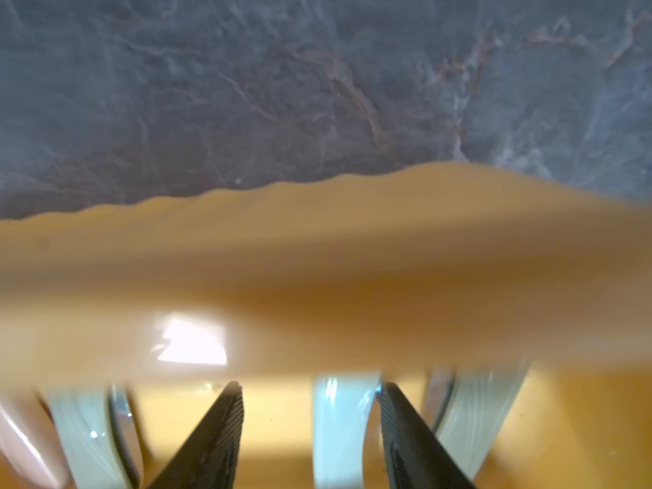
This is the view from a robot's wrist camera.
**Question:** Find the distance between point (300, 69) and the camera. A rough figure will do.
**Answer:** Approx. 3 inches

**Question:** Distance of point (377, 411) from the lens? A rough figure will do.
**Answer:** Approx. 4 inches

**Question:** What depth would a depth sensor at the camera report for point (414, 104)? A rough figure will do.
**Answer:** Approx. 3 inches

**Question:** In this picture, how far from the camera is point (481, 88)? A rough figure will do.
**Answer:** Approx. 3 inches

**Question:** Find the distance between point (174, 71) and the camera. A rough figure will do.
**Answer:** Approx. 3 inches

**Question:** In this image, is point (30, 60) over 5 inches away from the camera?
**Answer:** No

